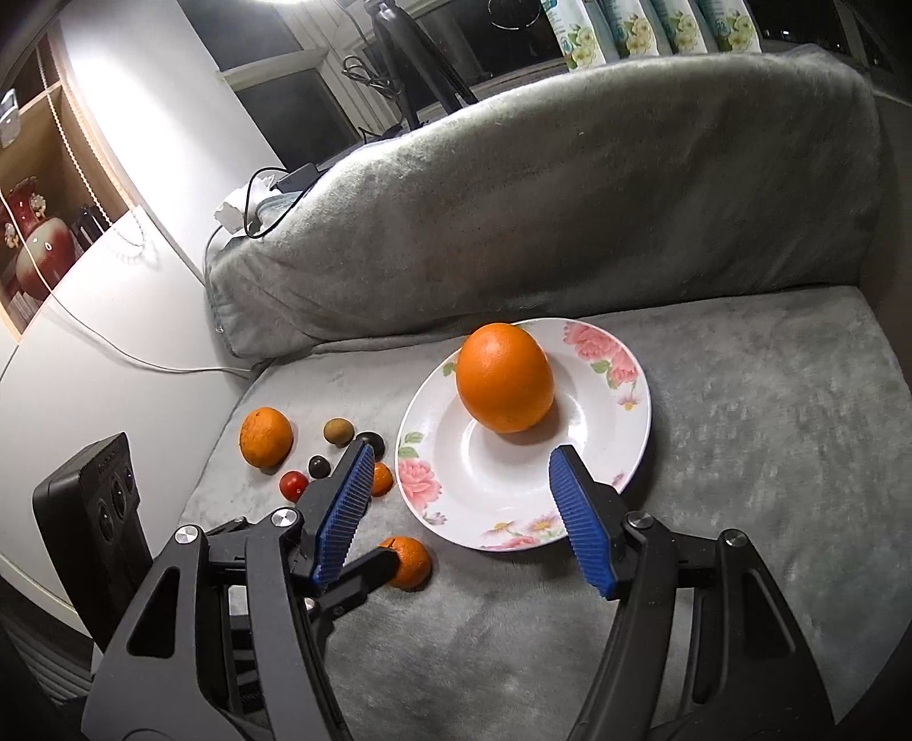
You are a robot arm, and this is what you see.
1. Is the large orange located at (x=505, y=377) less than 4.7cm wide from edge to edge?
no
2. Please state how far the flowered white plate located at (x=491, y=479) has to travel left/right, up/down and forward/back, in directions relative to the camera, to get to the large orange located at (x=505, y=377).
right 0.7cm, up 7.2cm, back 1.5cm
